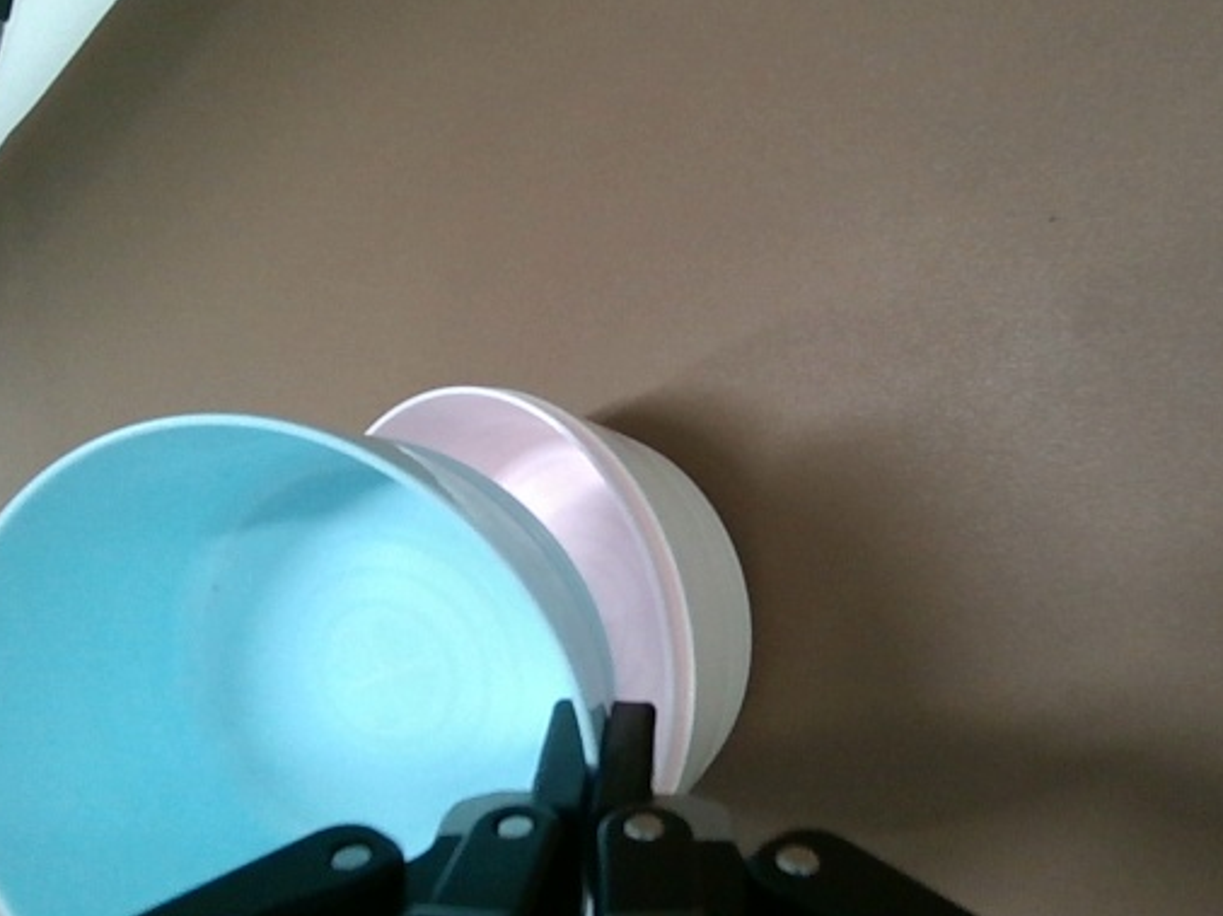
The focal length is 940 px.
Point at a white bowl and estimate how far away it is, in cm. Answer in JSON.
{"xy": [651, 549], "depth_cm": 20.4}
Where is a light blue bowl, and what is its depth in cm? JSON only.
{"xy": [238, 634], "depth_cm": 19.3}
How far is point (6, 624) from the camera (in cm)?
16.4
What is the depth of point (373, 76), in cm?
32.4
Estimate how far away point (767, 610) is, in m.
0.232
